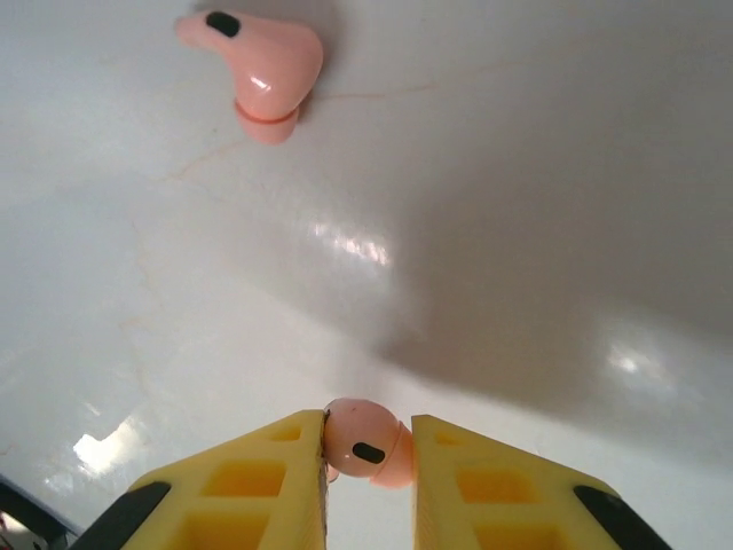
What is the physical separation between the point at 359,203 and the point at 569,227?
41mm

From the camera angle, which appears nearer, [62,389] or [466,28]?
[466,28]

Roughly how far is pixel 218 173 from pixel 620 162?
8.2 centimetres

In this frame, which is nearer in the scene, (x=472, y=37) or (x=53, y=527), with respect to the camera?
(x=472, y=37)

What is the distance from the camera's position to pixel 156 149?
10.9cm

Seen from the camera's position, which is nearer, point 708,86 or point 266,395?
point 708,86

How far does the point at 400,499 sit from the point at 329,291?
0.220ft

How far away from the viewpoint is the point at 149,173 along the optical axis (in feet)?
0.371

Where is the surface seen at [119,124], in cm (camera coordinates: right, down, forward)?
(-6.0, -3.7, 11.0)

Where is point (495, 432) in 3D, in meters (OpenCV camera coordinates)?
(0.031, 0.037, 0.105)

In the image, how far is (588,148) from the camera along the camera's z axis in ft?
0.241

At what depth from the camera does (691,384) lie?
8.3cm

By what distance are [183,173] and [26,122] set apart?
0.177ft

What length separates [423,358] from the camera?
4.11 inches

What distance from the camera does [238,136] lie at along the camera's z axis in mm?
98

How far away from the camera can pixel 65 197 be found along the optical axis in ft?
0.425

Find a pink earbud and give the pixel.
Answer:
(367, 449)

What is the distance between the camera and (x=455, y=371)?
102 mm
